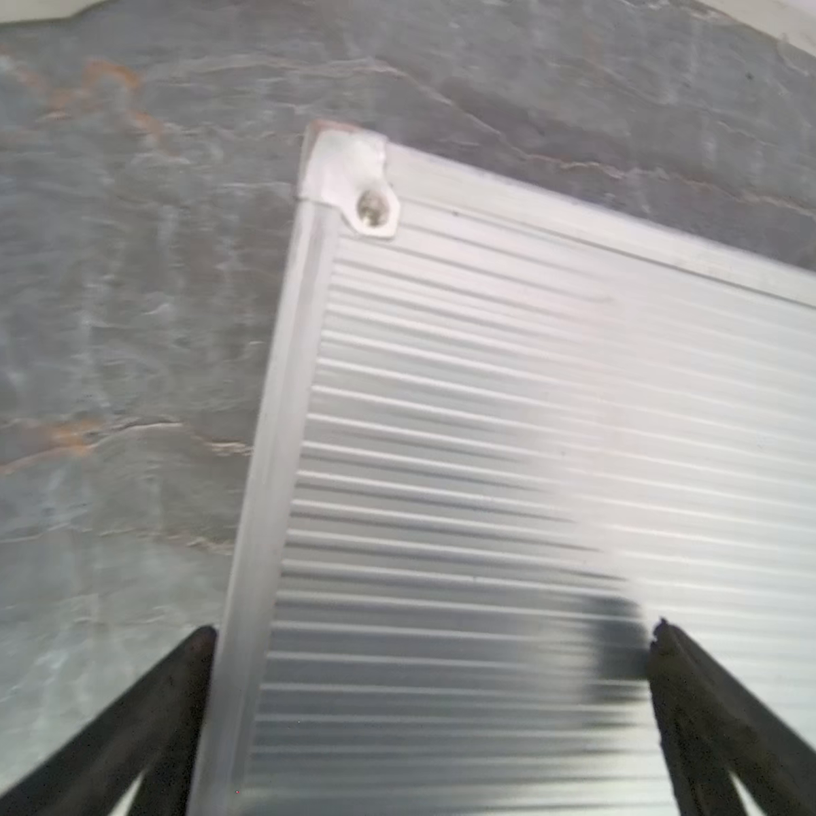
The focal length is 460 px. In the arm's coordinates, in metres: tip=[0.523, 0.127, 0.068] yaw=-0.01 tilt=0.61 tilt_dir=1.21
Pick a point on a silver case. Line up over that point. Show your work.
Silver case: pixel (623, 423)
Spot straight below the gripper: (433, 659)
Offset right in the image ~ 0.036 m
Offset up in the image ~ 0.046 m
Image right, in the arm's axes = (cos(yaw), sin(yaw)) = (cos(-0.01), sin(-0.01)) = (1.000, -0.010)
Image up, in the arm's axes = (-sin(yaw), cos(yaw)) = (0.010, 1.000)
Move = offset right * image right + offset up * image up = 0.036 * (1.000, -0.010) + 0.046 * (0.010, 1.000) = (0.036, 0.046) m
New position = tip + move = (0.523, 0.127) + (0.036, 0.046) = (0.559, 0.173) m
Length of the move = sqrt(0.036**2 + 0.046**2) = 0.058 m
Lined up before moving (within 0.02 m)? 0.058 >= 0.02, so no
